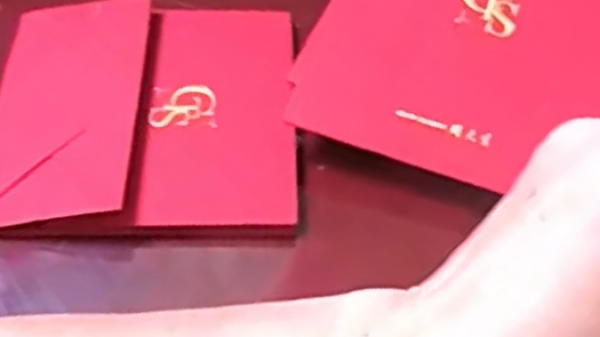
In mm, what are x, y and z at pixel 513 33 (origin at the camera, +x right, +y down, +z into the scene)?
(97, -61, 394)

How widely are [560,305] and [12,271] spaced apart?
0.813 ft

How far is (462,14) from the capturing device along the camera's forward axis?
39.7cm

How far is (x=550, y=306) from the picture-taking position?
0.179 metres

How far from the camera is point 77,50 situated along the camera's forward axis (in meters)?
0.414

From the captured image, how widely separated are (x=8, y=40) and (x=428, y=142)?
22.1 centimetres

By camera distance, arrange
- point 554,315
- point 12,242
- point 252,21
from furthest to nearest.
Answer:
point 252,21
point 12,242
point 554,315

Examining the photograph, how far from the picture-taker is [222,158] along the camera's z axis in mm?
383

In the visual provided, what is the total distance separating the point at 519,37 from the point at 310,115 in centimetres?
10.2

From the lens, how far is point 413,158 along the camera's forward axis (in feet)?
1.234

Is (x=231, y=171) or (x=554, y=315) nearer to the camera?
(x=554, y=315)

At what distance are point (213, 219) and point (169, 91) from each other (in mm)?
79

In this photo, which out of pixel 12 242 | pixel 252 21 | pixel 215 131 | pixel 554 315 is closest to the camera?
pixel 554 315

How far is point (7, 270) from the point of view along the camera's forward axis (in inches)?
13.99

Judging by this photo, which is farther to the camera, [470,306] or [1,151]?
[1,151]

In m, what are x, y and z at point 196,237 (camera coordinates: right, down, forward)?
(-0.044, 0.029, 0.363)

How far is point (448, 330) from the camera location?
19.6cm

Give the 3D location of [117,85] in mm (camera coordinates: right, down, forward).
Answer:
(-84, -38, 397)

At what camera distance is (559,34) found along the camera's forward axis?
391 millimetres

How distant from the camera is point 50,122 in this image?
15.34 inches

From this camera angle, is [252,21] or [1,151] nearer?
[1,151]

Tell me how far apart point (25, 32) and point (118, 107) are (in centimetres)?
8.3

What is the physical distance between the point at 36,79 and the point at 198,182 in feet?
0.332
